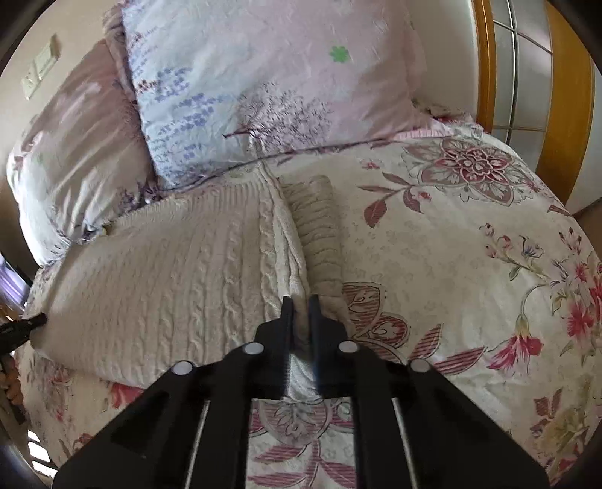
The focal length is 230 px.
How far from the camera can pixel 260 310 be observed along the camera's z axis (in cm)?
13.5

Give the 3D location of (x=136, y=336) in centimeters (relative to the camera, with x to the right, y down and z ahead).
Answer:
(-12.4, 6.9, 13.3)

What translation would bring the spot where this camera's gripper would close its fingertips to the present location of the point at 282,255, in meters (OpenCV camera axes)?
(-0.014, -0.029, 0.028)

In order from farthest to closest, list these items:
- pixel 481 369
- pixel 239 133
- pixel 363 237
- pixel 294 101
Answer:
pixel 239 133 > pixel 294 101 > pixel 363 237 > pixel 481 369

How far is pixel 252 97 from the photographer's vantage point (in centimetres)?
23.7

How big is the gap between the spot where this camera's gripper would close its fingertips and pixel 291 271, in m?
0.03

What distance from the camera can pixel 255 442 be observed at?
10.2 cm

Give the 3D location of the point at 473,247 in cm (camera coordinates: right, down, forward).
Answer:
(14.5, 0.2, 15.6)

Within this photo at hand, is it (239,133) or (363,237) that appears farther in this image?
(239,133)

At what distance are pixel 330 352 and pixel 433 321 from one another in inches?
3.64

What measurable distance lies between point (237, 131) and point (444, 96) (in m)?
0.41

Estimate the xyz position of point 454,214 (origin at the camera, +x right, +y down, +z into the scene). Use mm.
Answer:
(145, -29, 184)

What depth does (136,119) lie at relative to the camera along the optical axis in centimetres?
26.6

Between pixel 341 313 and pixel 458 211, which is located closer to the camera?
pixel 341 313

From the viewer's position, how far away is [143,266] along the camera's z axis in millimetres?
188

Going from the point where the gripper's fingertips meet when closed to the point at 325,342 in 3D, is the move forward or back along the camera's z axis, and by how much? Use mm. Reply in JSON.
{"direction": "back", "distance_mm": 45}

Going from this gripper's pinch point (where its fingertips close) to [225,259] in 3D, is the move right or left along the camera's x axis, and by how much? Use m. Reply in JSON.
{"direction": "left", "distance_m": 0.058}

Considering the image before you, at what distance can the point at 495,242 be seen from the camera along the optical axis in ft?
0.50

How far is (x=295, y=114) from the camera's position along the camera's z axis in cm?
25.4

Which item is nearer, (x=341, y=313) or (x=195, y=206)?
(x=341, y=313)

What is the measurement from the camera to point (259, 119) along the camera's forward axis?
0.860 feet

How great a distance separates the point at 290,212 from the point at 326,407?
0.15 metres

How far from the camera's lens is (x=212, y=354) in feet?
0.40

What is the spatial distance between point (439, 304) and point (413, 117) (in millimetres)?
294

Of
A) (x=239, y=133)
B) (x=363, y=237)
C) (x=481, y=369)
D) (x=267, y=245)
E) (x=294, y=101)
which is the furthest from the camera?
(x=239, y=133)

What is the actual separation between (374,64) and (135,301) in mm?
357

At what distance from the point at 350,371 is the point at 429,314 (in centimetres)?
9.3
